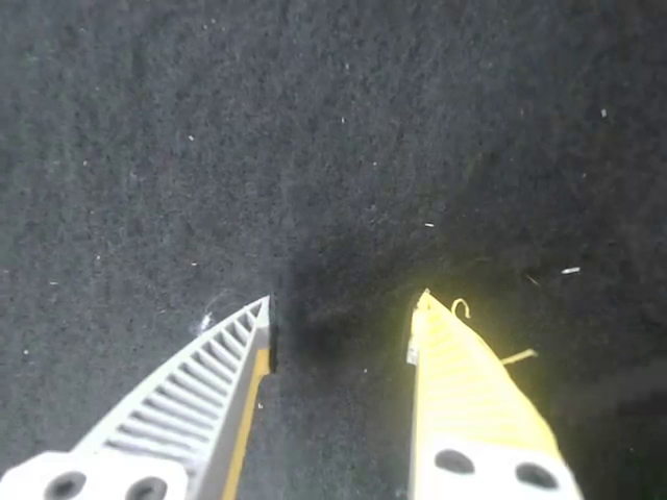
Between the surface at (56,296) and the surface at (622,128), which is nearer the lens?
the surface at (622,128)
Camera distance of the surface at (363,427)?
0.131 m
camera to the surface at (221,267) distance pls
0.135 m
